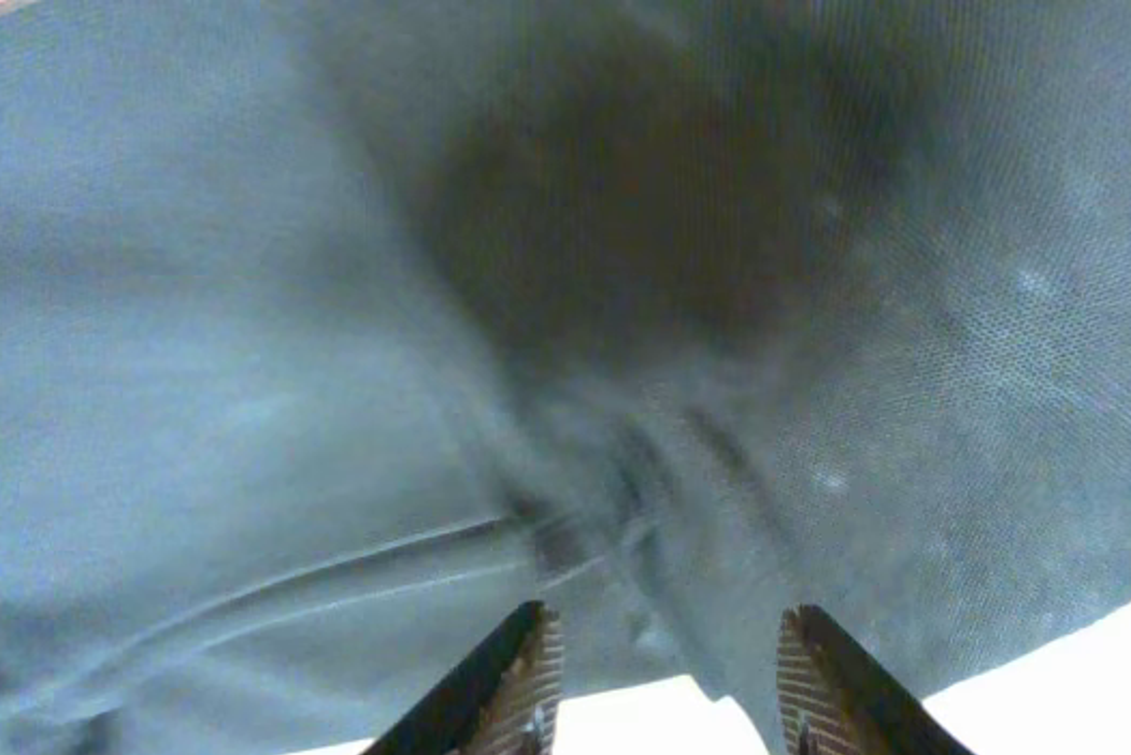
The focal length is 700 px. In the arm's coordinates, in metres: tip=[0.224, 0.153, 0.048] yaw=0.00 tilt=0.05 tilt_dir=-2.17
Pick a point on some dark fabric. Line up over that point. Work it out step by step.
Dark fabric: at (689, 315)
Going straight down, the gripper lands at: (676, 416)
Offset right in the image ≈ 0.002 m
Offset up in the image ≈ 0.023 m
Image right, in the arm's axes = (cos(yaw), sin(yaw)) = (cos(0.00), sin(0.00)) = (1.000, 0.000)
Image up, in the arm's axes = (-sin(yaw), cos(yaw)) = (0.000, 1.000)
Move = offset right × image right + offset up × image up = 0.002 × (1.000, 0.000) + 0.023 × (0.000, 1.000) = (0.002, 0.023) m
Target = tip + move = (0.224, 0.153) + (0.002, 0.023) = (0.226, 0.176) m
Distance to move = √(0.002² + 0.023²) = 0.023 m
Lined up already (within 0.02 m)? 0.023 ≥ 0.02, so no
